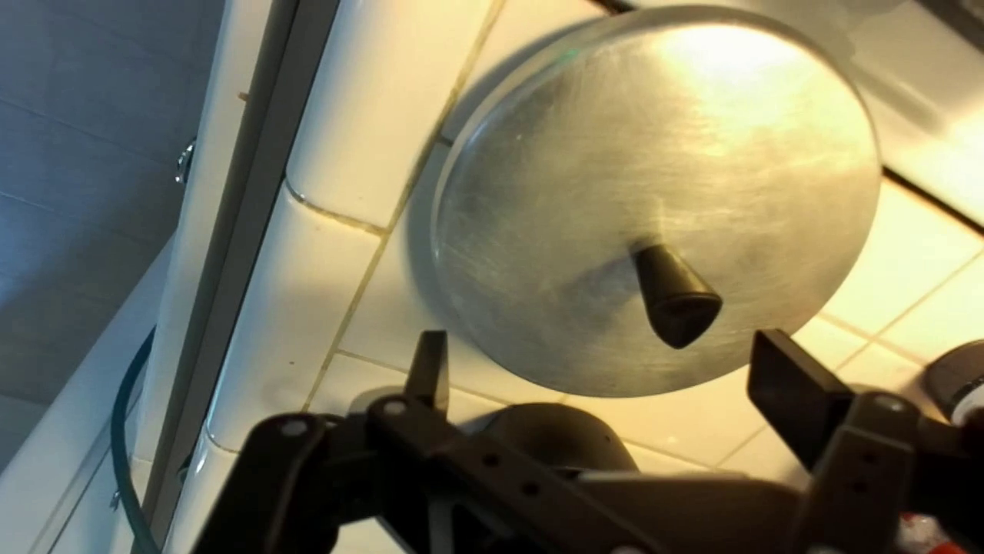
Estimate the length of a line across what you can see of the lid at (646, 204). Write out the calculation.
Actual size ≈ 14.3 cm
Endpoints: (466, 327), (840, 73)
Size in pixels = √((840 - 466)² + (327 - 73)²) = 452 px
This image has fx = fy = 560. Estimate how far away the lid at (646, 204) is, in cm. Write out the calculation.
Distance = focal length · actual size / size in pixels = 560 · 14.3 / 452 = 17.7 cm
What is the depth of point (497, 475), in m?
0.088
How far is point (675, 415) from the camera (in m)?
0.290
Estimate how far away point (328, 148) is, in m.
0.189
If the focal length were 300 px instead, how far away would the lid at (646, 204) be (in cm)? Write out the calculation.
Distance = focal length · actual size / size in pixels = 300 · 14.3 / 452 = 9.5 cm
